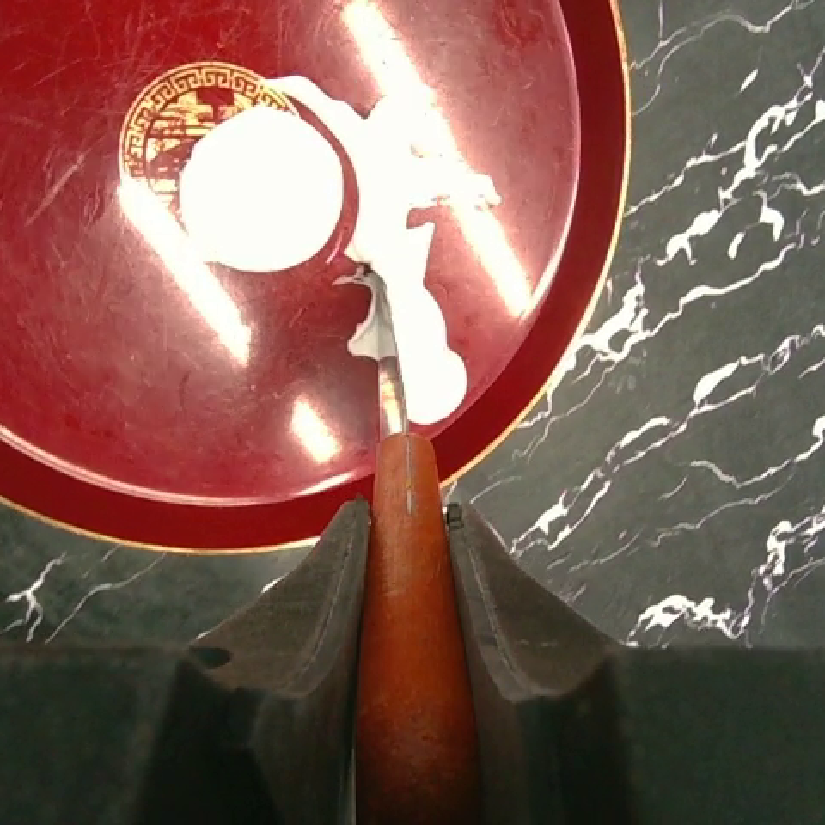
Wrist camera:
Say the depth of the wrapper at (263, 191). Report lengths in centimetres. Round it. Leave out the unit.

28

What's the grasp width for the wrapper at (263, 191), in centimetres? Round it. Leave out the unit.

6

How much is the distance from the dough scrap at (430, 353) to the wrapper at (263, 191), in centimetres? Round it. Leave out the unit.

9

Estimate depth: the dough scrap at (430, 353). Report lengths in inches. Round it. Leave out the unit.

12

